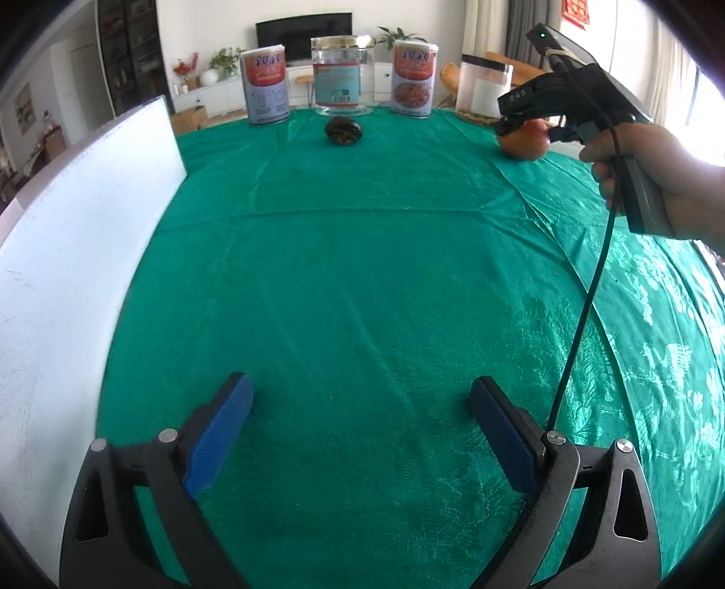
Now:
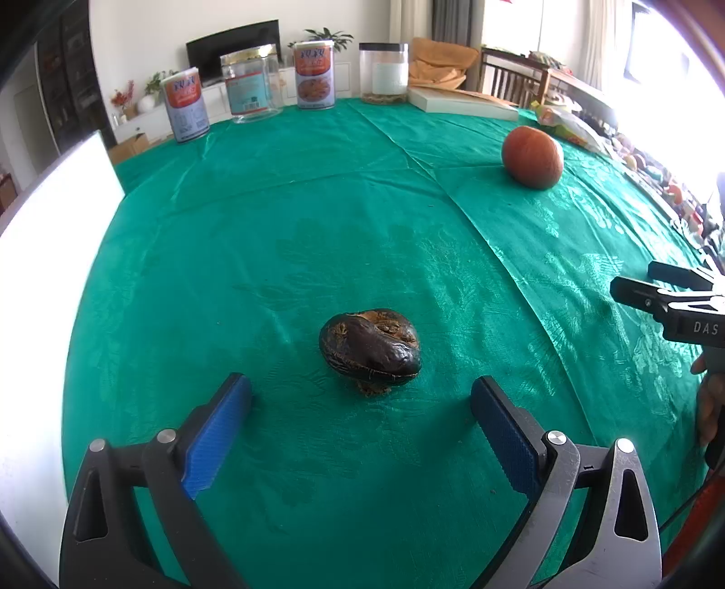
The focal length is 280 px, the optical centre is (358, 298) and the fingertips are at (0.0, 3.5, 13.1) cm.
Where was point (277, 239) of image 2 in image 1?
[401, 288]
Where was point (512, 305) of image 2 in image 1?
[617, 404]
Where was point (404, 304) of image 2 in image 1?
[540, 400]
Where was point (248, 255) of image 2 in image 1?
[366, 305]
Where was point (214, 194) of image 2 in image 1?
[306, 201]
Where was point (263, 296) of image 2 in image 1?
[391, 369]
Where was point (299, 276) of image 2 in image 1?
[434, 348]
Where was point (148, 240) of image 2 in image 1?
[219, 246]
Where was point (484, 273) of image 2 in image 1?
[601, 367]
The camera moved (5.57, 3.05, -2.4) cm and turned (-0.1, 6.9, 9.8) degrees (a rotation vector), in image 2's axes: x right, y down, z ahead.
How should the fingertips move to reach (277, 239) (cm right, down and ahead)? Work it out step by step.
Same point in image 1: (401, 288)
Lens distortion: small
Corrected for the turn = (401, 288) rotated by (0.1, -6.9, -9.8) degrees = (365, 283)
Shift in x = 365 - 277 = 88 px
Pixels from centre = 365 - 358 = 7 px
Depth = (focal length * move right - pixels from centre * move ahead) / shift = (280 * 5.57 - 7 * (-2.4)) / 88 = (1559.6 - (-16.8)) / 88 = 1576.4 / 88 = 17.9 cm
Right of the camera ≈ -5.4 cm
Down from the camera ≈ -4.0 cm
Offset = (right, down, depth) - fingertips = (-5.4, -4.0, 17.9) - (0.0, 3.5, 13.1) = (-5.4, -7.5, 4.8) cm
Between the fingers? no
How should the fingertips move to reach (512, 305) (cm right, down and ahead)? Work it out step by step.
Same point in image 1: (617, 404)
Lens distortion: too large to triangulate
Estimated depth ≈ 13.8 cm
Right of the camera ≈ 8.5 cm
Down from the camera ≈ 0.4 cm
Offset = (right, down, depth) - fingertips = (8.5, 0.4, 13.8) - (0.0, 3.5, 13.1) = (8.5, -3.1, 0.7) cm
Between the fingers? no
